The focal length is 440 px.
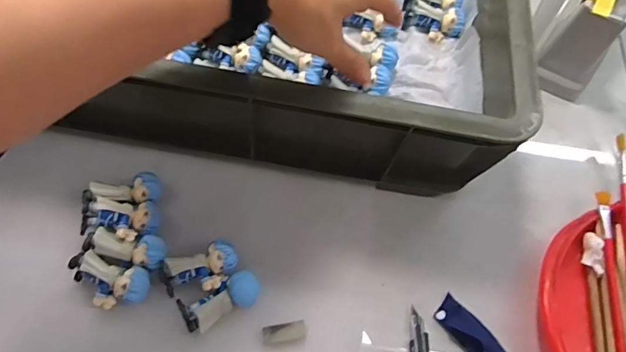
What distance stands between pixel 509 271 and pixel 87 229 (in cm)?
36.3

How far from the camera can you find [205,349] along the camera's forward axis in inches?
13.93

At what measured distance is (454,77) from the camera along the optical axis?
442mm

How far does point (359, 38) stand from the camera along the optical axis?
0.457m

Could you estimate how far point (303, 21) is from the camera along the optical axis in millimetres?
255

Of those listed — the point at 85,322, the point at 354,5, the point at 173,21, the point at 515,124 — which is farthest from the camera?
the point at 85,322

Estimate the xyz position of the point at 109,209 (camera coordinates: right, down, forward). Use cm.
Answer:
(-16.6, 2.7, 35.8)

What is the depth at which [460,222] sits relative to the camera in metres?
0.424

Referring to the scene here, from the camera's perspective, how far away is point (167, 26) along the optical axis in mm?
207

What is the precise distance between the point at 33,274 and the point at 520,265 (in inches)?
16.32

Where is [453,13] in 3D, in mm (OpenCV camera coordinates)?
(143, -167, 455)

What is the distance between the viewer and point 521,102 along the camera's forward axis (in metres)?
0.328

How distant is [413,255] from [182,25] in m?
0.287

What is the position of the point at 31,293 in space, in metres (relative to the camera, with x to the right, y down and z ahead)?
(-0.227, 0.094, 0.353)

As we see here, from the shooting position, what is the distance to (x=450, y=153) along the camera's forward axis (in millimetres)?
380

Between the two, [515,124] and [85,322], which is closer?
[515,124]

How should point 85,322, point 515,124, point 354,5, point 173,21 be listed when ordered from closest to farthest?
point 173,21 < point 354,5 < point 515,124 < point 85,322

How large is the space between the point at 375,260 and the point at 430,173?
3.59 inches

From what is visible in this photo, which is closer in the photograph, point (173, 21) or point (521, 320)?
point (173, 21)

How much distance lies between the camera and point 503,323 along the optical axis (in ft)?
1.259

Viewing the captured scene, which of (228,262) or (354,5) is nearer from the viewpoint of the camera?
(354,5)

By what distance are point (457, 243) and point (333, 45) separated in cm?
23.0

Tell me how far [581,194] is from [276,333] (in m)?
0.317
